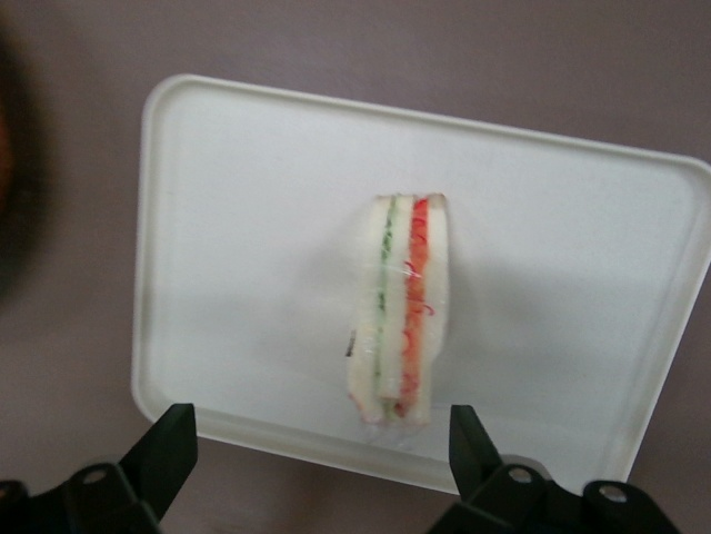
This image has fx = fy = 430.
Can you confirm whether the sandwich is narrower than 9 cm?

Yes

If the sandwich stays put, which way does the tray at pixel x=246, y=223 go to reach it, right or left?

Right

To place the tray at pixel x=246, y=223 at the sandwich, would a person move it down or up in the picture?

Down

